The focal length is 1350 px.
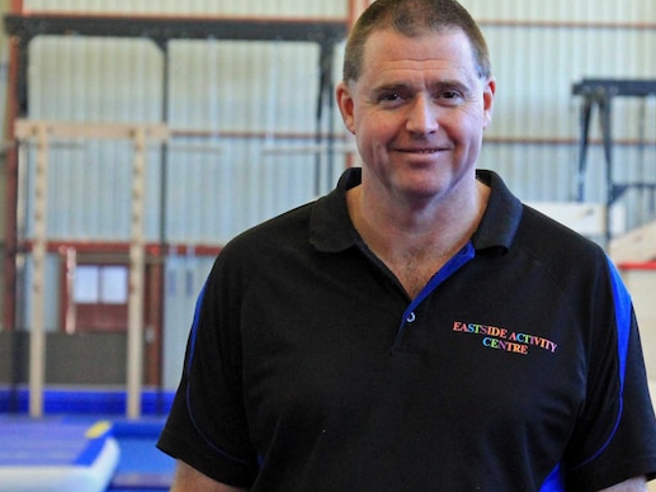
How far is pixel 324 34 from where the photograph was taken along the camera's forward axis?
35.8 feet

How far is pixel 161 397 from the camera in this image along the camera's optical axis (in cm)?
1037

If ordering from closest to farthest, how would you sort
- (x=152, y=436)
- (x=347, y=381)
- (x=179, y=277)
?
(x=347, y=381), (x=152, y=436), (x=179, y=277)

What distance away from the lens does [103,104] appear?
13523mm

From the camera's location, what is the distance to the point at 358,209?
6.40ft

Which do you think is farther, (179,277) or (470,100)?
(179,277)

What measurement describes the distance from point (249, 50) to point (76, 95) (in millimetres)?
1774

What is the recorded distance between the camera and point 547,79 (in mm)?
13705

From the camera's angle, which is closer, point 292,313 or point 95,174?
point 292,313

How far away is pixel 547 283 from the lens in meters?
1.85

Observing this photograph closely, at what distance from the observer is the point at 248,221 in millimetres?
13522

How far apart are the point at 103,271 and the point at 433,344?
11303mm

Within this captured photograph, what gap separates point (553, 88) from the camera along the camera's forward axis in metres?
13.7

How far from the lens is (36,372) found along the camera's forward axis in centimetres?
977

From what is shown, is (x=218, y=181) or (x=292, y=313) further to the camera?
(x=218, y=181)

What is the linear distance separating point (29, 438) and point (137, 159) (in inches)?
89.4

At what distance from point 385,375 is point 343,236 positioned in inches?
8.7

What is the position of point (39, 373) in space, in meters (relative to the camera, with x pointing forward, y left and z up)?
(9.75, 2.06, -0.91)

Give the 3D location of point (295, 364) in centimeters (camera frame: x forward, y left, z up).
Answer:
(181, 4, -16)

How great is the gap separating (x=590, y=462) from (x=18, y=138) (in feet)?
27.9

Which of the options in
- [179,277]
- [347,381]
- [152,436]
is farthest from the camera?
[179,277]

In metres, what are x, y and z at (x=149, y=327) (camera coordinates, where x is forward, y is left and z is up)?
(12.12, 1.60, -0.73)

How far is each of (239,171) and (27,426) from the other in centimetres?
541
